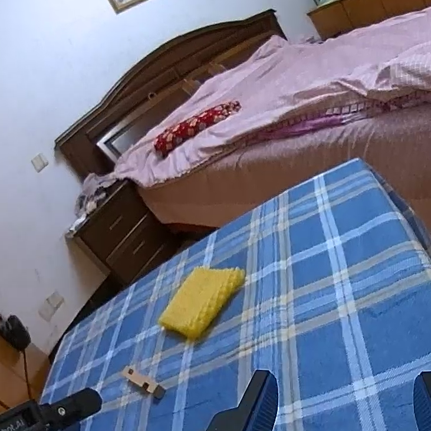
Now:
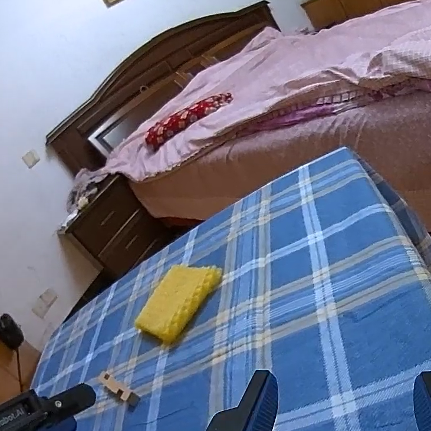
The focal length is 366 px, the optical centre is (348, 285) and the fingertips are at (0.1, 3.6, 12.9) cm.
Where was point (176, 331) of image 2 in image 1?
[202, 327]
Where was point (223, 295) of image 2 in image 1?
[247, 295]
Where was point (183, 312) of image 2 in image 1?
[208, 310]
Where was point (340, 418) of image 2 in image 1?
[362, 401]
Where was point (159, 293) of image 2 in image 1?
[182, 293]
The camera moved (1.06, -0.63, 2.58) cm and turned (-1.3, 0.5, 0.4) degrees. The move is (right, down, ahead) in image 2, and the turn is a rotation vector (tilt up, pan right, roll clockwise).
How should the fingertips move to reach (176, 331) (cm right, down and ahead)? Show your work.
Match in image 1: (202, 327)
Lens distortion: too large to triangulate
Depth by eye: about 27.6 cm
Right of the camera: about -14.2 cm
Down from the camera: about 3.8 cm
Offset = (right, down, depth) - fingertips = (-14.2, 3.8, 27.6) - (0.1, 3.6, 12.9) = (-14.3, 0.2, 14.7) cm
Would closing now pinch that exact spot? no
